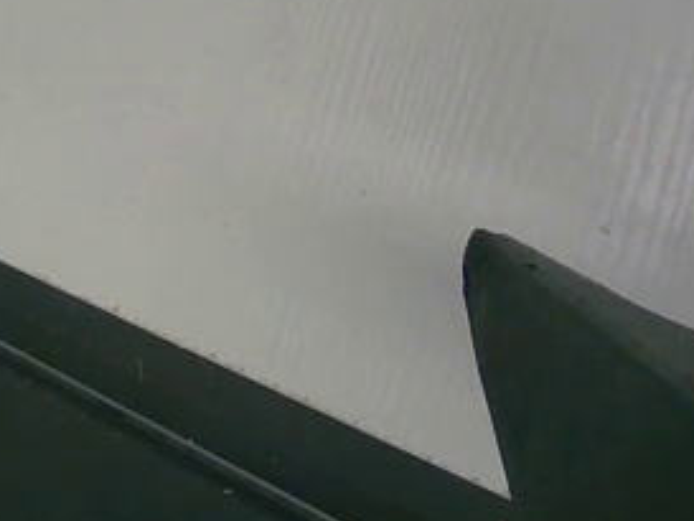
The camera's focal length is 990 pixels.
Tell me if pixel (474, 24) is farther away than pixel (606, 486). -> Yes
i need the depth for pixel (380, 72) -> About 314mm
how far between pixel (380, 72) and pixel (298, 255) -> About 65mm
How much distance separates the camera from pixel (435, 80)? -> About 306mm
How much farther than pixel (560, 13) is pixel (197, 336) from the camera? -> About 57mm
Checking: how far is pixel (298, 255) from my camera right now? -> About 328mm
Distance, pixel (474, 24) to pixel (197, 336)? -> About 140mm
